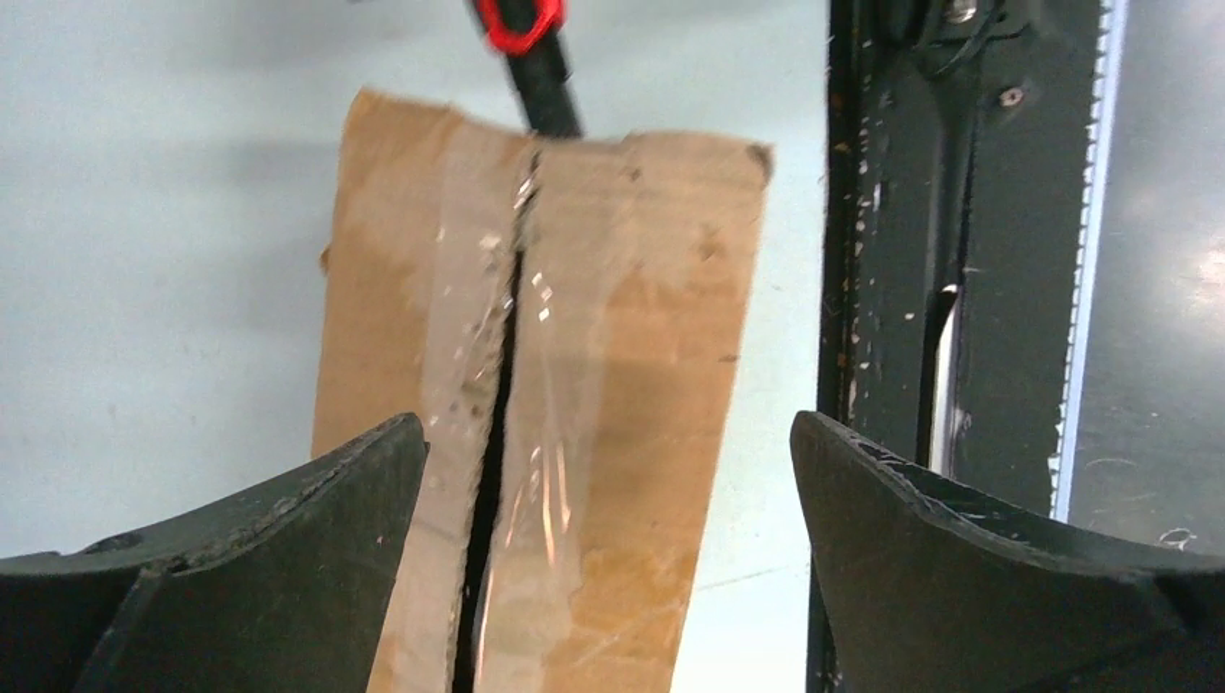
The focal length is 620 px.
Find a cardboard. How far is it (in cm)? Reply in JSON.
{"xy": [627, 215], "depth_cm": 17.8}
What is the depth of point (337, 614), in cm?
10.1
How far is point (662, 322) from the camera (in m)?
0.184
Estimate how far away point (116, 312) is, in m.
0.469
